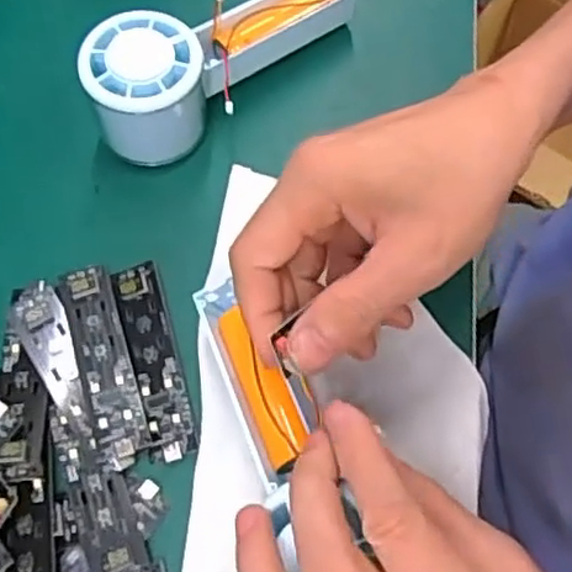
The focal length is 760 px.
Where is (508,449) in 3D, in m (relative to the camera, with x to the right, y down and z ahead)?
(0.133, 0.095, 0.470)

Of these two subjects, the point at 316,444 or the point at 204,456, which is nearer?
the point at 316,444

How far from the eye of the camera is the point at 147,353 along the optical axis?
0.359 m

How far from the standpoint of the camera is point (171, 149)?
0.384 meters

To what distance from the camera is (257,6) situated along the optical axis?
38.1cm

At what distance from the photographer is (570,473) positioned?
0.420 metres

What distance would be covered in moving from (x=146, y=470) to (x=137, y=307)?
0.072 m

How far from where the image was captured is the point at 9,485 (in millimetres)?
333

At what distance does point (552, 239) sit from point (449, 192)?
0.206 m

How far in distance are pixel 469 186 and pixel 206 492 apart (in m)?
0.179

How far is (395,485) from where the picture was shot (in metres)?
0.255

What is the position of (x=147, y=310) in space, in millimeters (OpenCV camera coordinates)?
(-65, 10, 362)

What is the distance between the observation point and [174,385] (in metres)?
0.353

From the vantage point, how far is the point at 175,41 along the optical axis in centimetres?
34.9

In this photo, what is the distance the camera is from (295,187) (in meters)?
0.277

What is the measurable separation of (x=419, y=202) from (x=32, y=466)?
0.199 meters

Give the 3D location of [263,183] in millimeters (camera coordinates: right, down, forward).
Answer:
(-12, -54, 385)

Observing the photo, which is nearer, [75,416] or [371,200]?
[371,200]

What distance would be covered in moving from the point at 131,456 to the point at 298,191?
145 mm

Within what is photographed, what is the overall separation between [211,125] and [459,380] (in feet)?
0.581
